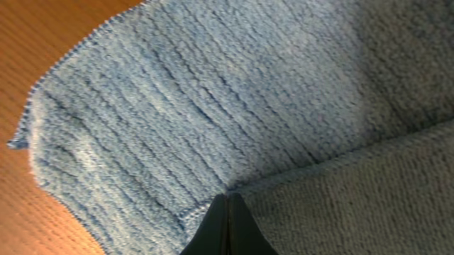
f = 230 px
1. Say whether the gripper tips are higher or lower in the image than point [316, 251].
Higher
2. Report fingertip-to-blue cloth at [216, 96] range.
Roughly 4.8 cm
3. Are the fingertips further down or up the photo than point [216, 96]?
Down
